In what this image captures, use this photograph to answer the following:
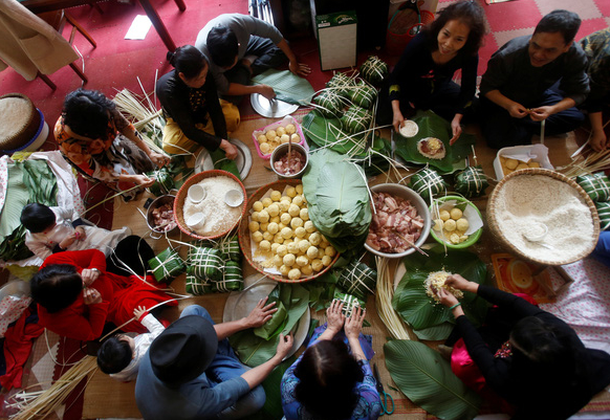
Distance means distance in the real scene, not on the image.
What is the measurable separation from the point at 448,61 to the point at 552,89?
3.17 ft

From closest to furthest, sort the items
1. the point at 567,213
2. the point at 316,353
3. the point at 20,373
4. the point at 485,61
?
the point at 316,353
the point at 567,213
the point at 20,373
the point at 485,61

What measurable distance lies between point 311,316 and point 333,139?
146 cm

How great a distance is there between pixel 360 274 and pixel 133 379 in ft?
5.71

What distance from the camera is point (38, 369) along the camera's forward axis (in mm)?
2344

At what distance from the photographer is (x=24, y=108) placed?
2.91 meters

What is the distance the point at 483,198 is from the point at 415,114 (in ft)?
2.97

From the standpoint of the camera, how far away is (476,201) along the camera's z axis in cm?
240

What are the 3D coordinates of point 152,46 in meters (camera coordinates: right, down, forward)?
(-1.89, -2.02, 3.68)

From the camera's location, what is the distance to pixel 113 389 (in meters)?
2.14

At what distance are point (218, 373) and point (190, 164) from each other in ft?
5.86

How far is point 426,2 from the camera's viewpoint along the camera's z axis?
3.05 metres

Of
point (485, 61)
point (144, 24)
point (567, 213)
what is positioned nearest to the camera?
point (567, 213)

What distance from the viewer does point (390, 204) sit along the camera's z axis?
2142 mm

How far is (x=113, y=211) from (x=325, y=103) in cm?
218

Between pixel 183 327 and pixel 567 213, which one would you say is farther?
pixel 567 213

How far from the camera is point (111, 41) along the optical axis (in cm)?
380

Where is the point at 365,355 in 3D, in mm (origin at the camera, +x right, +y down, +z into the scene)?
(382, 922, 1857)

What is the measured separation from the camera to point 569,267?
83.5 inches

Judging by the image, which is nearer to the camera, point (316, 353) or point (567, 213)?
point (316, 353)

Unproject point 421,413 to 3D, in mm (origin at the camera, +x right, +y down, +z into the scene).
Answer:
(752, 1309, 1886)

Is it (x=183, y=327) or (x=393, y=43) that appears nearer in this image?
(x=183, y=327)

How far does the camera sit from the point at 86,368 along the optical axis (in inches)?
88.0
